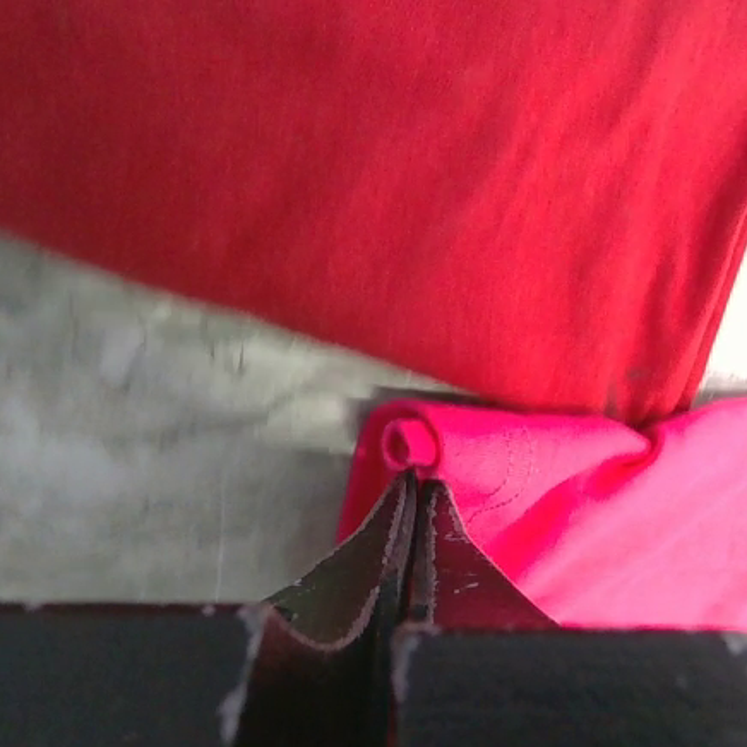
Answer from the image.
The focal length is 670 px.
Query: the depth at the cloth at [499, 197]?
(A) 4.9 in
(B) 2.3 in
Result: (A) 4.9 in
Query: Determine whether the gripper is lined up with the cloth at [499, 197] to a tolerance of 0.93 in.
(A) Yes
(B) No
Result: (B) No
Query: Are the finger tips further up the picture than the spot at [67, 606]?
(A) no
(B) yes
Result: (B) yes
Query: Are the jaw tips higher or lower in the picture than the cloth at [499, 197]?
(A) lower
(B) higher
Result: (A) lower
